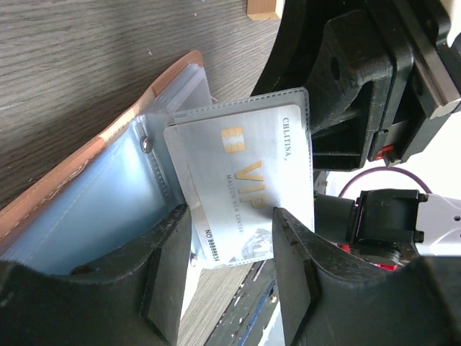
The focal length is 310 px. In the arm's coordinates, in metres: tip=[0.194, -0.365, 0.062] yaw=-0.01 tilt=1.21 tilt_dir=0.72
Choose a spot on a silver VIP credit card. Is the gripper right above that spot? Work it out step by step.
Silver VIP credit card: at (248, 166)
Where the gripper would land: (230, 212)
Offset right in the picture ≈ -0.008 m, after correcting for the viewing angle (in raw pixels, the point is right of the landing spot)
Offset up in the picture ≈ 0.025 m
Picture right, in the arm's axes = (cos(yaw), sin(yaw)) = (cos(-0.01), sin(-0.01)) = (1.000, -0.010)
Picture up, in the arm's axes = (-sin(yaw), cos(yaw)) = (0.010, 1.000)
Move = offset right × picture right + offset up × picture up = -0.008 × (1.000, -0.010) + 0.025 × (0.010, 1.000) = (-0.008, 0.025) m
Target = tip + move = (0.194, -0.365) + (-0.008, 0.025) = (0.186, -0.340) m
Length of the move = √((-0.008)² + 0.025²) = 0.026 m
Lined up (within 0.02 m)? 0.026 ≥ 0.02, so no
